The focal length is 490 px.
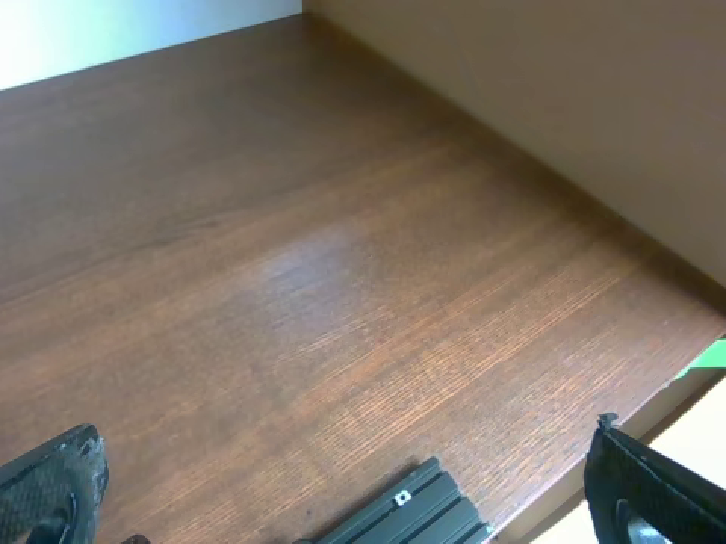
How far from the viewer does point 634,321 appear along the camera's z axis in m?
0.47

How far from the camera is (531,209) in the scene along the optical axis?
56.0 centimetres

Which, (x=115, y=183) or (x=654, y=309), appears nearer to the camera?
(x=654, y=309)

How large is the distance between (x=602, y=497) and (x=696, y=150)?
0.48m

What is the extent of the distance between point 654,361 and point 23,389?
53.2 centimetres

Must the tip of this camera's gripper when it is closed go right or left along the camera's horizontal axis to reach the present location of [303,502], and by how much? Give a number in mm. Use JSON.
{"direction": "left", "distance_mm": 39}

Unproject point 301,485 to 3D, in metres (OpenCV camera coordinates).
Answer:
(-0.044, 0.154, 0.352)

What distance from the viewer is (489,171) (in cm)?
60.1

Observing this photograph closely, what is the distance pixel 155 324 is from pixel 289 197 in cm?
20.5

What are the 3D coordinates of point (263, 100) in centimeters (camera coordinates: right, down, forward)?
(-14.0, -24.2, 68.6)

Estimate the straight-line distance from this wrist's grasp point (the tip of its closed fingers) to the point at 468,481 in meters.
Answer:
0.30

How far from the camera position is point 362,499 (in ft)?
1.15

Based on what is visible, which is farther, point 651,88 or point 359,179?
point 359,179

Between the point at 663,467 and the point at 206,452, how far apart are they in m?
0.35

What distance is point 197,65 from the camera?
29.31 inches

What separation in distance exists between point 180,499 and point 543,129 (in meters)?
0.54

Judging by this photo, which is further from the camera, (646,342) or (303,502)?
(646,342)

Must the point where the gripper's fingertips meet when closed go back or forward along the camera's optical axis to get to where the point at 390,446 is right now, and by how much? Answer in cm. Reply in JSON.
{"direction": "forward", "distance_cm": 27.9}

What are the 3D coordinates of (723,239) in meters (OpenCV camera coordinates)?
(0.344, -0.031, 0.476)

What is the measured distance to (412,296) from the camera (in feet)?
1.54

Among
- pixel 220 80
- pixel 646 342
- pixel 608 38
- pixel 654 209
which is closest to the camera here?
pixel 646 342

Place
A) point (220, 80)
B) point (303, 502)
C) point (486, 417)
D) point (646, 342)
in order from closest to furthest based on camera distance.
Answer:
point (303, 502) → point (486, 417) → point (646, 342) → point (220, 80)

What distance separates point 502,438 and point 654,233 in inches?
11.93

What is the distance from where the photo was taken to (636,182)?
0.53 m

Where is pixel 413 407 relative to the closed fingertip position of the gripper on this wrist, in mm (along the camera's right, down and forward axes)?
(44, 74, 301)

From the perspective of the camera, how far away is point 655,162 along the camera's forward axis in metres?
0.50

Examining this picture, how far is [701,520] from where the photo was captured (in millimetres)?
67
